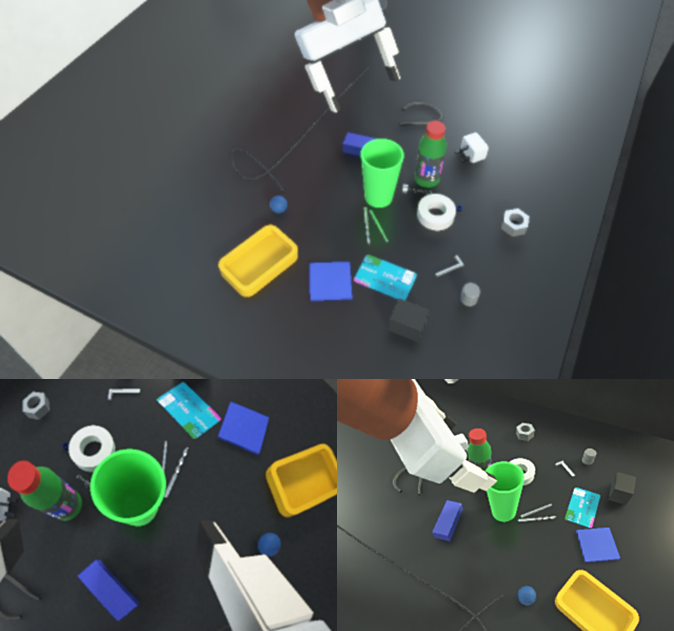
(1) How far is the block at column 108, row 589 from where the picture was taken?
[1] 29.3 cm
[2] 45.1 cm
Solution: [1]
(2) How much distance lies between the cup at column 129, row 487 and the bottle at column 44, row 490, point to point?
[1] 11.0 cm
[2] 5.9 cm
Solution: [1]
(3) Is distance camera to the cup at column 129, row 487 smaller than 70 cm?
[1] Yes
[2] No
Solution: [1]
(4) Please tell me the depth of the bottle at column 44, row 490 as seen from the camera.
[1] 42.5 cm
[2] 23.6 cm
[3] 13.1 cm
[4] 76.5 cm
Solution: [2]
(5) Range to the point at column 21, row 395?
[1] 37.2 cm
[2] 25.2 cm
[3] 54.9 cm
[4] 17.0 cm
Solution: [1]
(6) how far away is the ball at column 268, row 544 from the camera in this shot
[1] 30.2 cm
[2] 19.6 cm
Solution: [1]
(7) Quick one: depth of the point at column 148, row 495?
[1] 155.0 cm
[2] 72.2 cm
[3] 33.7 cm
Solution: [3]
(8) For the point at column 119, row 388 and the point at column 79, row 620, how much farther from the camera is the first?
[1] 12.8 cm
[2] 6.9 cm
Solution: [2]
